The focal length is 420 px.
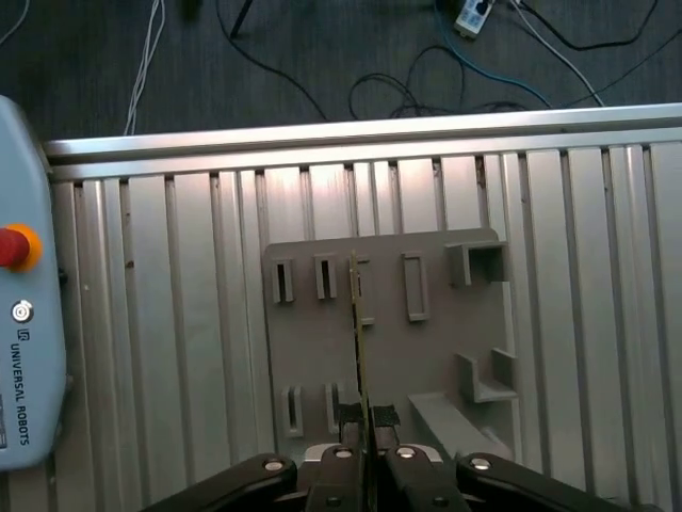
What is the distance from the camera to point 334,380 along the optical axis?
1.195ft

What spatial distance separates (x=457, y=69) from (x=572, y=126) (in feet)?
3.15

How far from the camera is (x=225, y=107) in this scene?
1194 millimetres

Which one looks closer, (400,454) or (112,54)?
(400,454)

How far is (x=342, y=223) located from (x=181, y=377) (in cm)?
19.4

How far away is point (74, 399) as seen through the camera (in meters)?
0.36

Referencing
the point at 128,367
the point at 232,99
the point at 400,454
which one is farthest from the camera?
the point at 232,99

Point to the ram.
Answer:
(361, 309)

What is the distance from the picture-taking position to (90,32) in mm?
1201

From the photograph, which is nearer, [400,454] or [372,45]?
[400,454]

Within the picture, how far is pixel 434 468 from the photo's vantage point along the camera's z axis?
0.339 ft

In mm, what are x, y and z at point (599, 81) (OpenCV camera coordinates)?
(785, -545, 1259)

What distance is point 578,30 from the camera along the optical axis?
49.64 inches

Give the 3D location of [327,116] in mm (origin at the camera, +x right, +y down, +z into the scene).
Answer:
(-33, -416, 1206)

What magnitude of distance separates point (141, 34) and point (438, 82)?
86.9cm

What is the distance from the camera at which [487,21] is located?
1238 mm

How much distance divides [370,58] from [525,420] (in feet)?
3.67

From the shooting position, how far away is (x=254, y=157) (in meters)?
0.37
